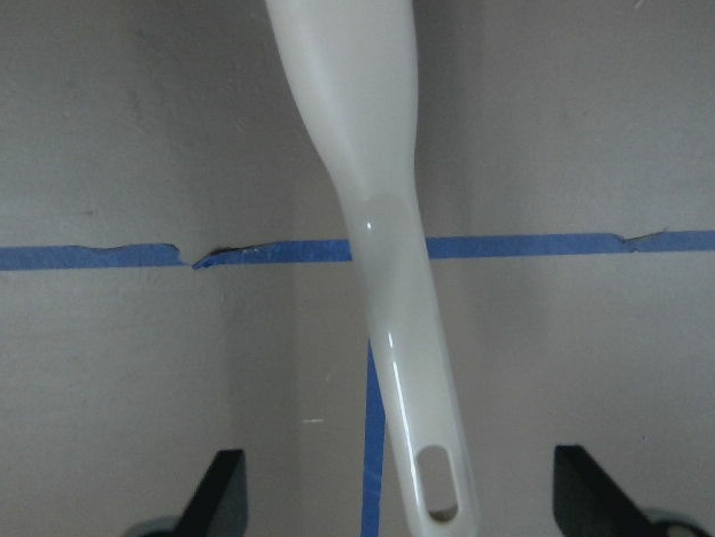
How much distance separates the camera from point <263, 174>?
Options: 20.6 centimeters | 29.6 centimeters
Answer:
20.6 centimeters
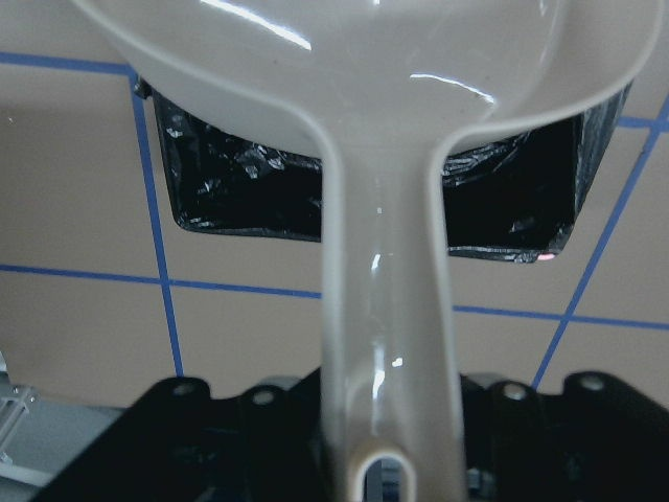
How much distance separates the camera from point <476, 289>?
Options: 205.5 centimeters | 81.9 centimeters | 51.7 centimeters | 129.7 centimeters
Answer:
51.7 centimeters
